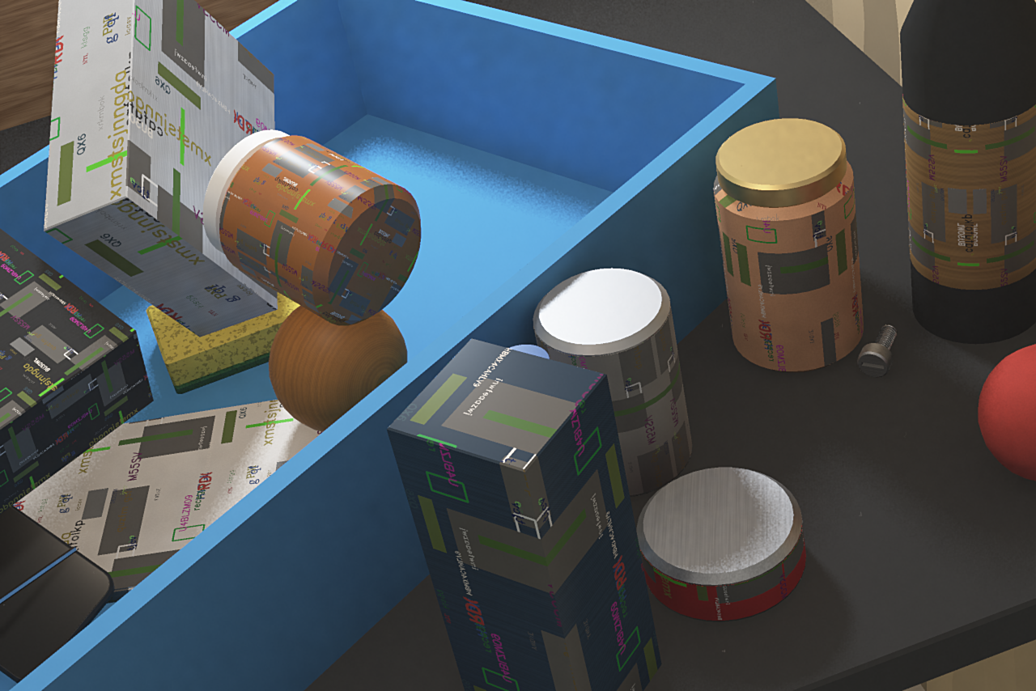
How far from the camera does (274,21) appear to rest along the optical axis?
4.071 feet

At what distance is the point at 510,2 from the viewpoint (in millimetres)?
1453

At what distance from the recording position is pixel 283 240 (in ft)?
3.075

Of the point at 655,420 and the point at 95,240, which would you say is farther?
the point at 95,240

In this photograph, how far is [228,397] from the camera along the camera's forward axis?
1.085 m

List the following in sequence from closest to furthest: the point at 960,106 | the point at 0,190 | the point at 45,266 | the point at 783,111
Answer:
the point at 960,106 < the point at 45,266 < the point at 0,190 < the point at 783,111

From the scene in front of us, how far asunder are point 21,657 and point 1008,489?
0.533 meters

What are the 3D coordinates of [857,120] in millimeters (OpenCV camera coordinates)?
(240, -159, 1213)

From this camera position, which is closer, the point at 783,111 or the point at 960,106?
the point at 960,106

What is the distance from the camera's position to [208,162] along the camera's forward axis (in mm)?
1049

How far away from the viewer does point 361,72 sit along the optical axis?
4.306ft

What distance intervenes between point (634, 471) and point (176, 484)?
0.277 m

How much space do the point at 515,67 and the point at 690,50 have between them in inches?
8.10

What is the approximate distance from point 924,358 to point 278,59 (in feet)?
1.742

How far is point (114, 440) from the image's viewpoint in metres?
1.057

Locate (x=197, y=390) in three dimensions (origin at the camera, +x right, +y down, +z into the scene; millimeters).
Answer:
(-205, 29, 1097)

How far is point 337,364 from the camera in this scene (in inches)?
38.45
